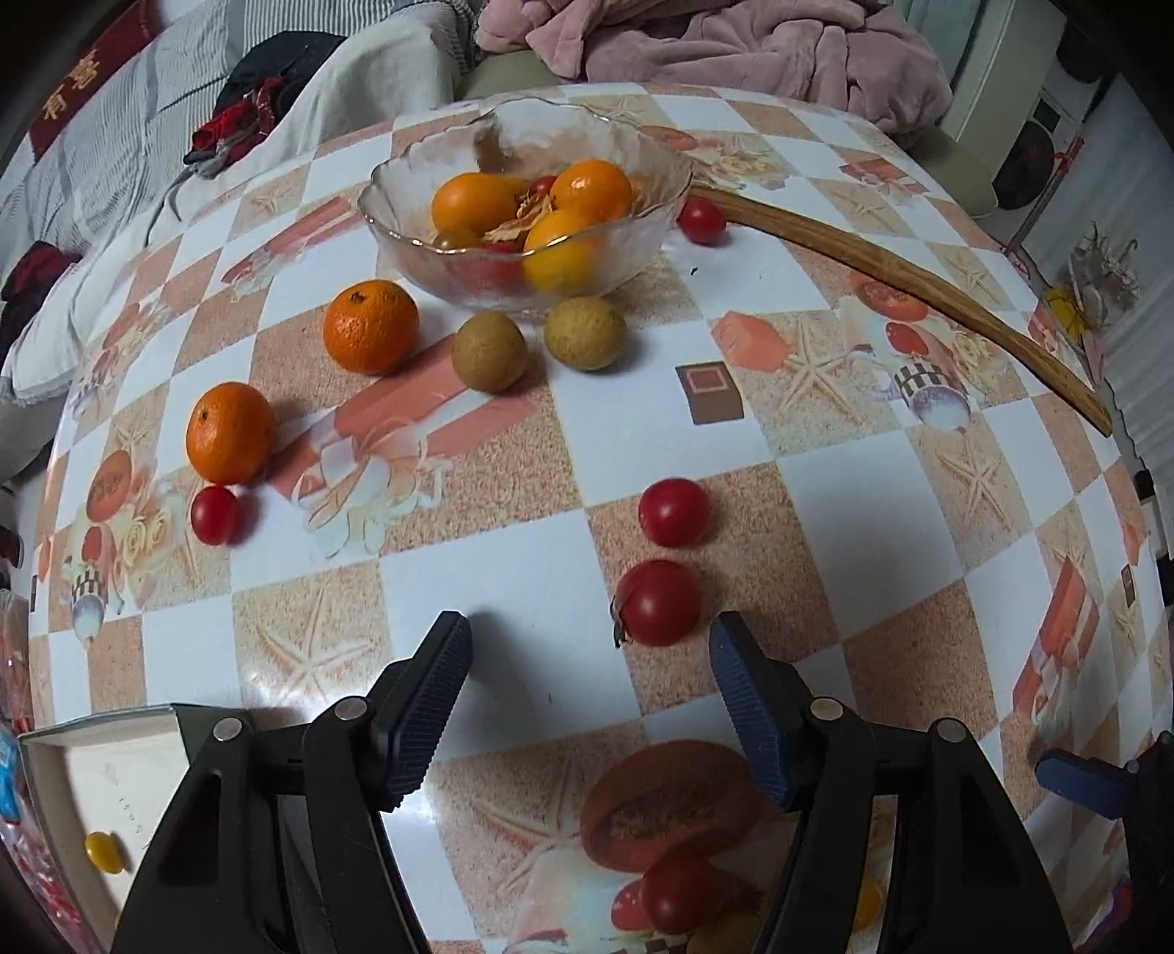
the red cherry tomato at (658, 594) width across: 2.2 cm
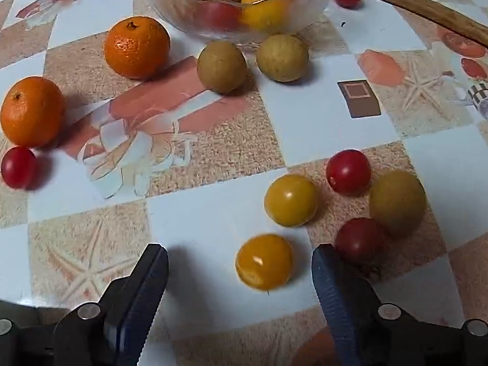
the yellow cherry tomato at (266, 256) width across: 2.1 cm
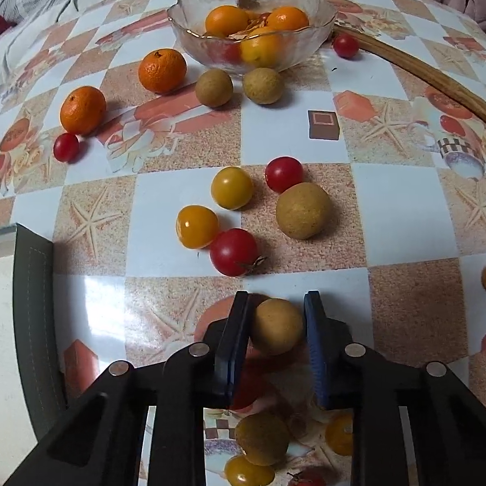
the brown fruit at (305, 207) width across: 2.7 cm
